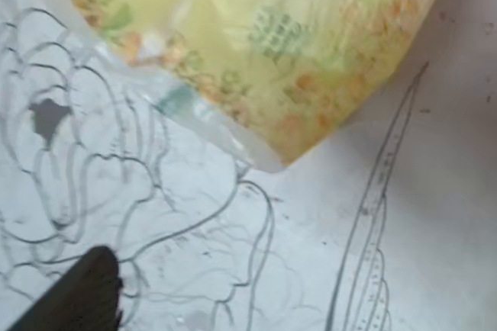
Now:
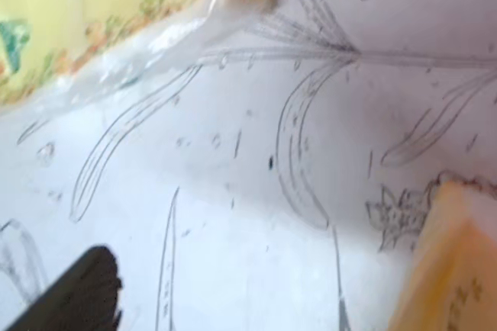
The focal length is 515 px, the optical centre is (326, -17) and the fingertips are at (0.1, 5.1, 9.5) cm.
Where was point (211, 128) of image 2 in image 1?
[485, 13]
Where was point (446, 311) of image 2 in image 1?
out of view
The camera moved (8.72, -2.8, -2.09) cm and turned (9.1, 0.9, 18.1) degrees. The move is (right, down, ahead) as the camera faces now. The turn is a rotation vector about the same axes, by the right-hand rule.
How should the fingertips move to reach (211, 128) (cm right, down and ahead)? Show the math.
In image 1: (485, 13)
Lens distortion: small
Without the rotation = (485, 13) rotated by (-9.1, -0.9, -18.1) degrees = (493, 44)
Shift in x = 493 - 211 = 282 px
Pixels from centre = 493 - 326 = 167 px
Depth = (focal length × move right - pixels from centre × move ahead) / shift = (515 × 8.72 - 167 × (-2.09)) / 282 = (4490.8 - (-349.03)) / 282 = 4839.83 / 282 = 17.2 cm
Right of the camera ≈ -3.8 cm
Down from the camera ≈ 4.5 cm
Offset = (right, down, depth) - fingertips = (-3.8, 4.5, 17.2) - (0.1, 5.1, 9.5) = (-3.9, -0.6, 7.7) cm
Would closing now pinch that exact spot? no
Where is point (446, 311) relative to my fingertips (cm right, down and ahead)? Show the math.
In image 1: out of view, so can't triangulate
Depth by eye ≈ 11.3 cm
Right of the camera ≈ 2.6 cm
Down from the camera ≈ 6.7 cm
Offset = (right, down, depth) - fingertips = (2.6, 6.7, 11.3) - (0.1, 5.1, 9.5) = (2.5, 1.6, 1.8) cm
Would closing now pinch that exact spot? no
